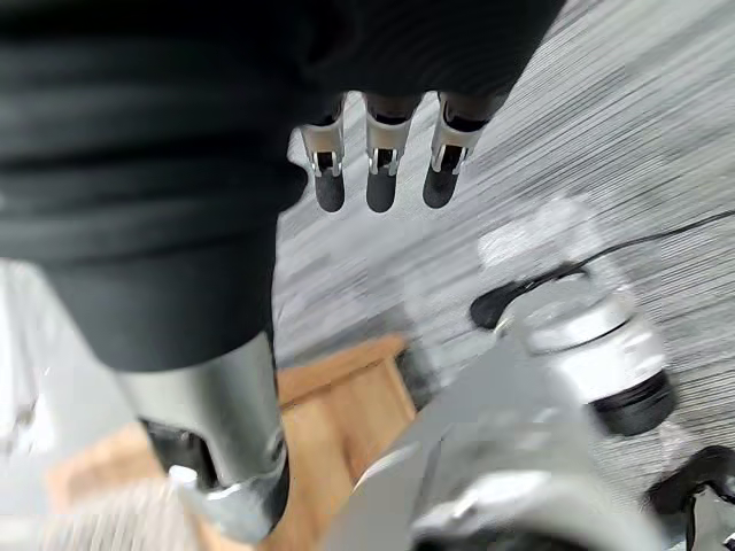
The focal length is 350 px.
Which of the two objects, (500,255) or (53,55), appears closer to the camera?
(53,55)

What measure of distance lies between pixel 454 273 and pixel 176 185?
0.684 metres

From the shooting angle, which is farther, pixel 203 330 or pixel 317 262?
pixel 317 262

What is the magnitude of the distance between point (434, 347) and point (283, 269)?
1.505 feet

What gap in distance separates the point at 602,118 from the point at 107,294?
0.751 meters

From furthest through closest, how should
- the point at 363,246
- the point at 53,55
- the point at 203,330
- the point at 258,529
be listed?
the point at 363,246
the point at 258,529
the point at 203,330
the point at 53,55

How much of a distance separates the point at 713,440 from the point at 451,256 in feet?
1.703

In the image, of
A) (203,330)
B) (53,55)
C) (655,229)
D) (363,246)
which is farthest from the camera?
(363,246)

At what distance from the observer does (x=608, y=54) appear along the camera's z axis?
578 millimetres

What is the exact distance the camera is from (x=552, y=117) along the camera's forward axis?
0.618 m

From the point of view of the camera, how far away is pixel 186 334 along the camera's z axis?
0.075 m

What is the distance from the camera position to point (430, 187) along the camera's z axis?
171 millimetres

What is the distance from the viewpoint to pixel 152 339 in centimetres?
7.2

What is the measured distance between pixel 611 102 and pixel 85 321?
2.523ft

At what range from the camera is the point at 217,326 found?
0.080 meters

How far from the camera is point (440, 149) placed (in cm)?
14.6

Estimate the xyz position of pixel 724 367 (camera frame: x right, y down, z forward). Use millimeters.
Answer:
(577, 125, 537)

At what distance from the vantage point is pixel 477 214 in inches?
26.79

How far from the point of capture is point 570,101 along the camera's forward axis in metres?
0.606

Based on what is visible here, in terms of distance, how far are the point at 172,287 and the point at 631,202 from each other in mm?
714

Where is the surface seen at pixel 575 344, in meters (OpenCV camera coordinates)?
(0.167, 0.043, 0.266)

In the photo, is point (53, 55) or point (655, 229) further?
point (655, 229)

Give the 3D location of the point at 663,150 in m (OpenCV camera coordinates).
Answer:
(0.489, -0.222, 0.551)
